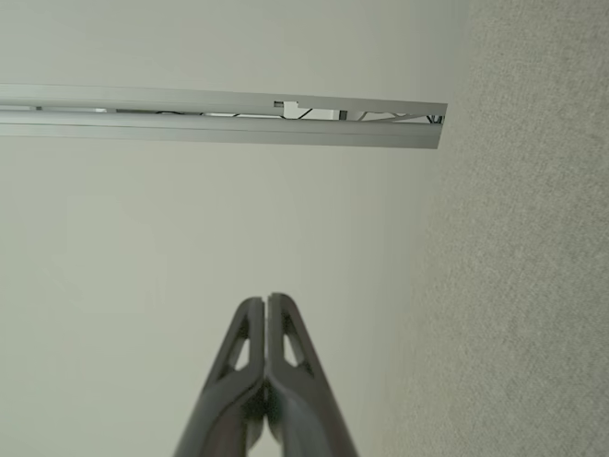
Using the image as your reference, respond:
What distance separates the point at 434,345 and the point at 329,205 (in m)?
0.411

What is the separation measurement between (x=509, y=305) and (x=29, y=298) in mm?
825

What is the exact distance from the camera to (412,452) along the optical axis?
0.413 meters

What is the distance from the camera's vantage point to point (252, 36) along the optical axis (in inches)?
25.70

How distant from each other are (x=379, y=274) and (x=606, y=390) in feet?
2.074

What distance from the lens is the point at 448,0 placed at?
646 millimetres

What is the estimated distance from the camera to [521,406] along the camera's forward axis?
0.238m

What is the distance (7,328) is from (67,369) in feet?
0.459

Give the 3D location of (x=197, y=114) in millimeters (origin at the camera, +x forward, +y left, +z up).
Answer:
(699, 164, 173)

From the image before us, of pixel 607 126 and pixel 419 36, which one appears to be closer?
pixel 607 126

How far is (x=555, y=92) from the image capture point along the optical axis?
0.790 feet

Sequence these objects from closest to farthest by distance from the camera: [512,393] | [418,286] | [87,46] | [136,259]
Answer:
[512,393] → [418,286] → [87,46] → [136,259]

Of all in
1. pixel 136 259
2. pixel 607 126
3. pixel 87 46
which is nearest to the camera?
pixel 607 126

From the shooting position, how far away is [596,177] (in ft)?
0.669

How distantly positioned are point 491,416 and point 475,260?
98mm

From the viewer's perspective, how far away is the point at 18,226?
734 millimetres

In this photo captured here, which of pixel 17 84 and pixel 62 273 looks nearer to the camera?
pixel 17 84

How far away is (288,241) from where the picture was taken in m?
0.783

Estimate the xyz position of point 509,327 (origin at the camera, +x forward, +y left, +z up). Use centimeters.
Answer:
(25.7, -11.2, -5.5)

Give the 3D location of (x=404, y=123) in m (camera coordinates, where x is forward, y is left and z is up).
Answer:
(0.717, -0.148, 0.155)

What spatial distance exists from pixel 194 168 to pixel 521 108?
1.756ft

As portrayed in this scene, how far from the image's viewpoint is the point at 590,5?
22.1 centimetres

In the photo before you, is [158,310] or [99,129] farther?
[158,310]
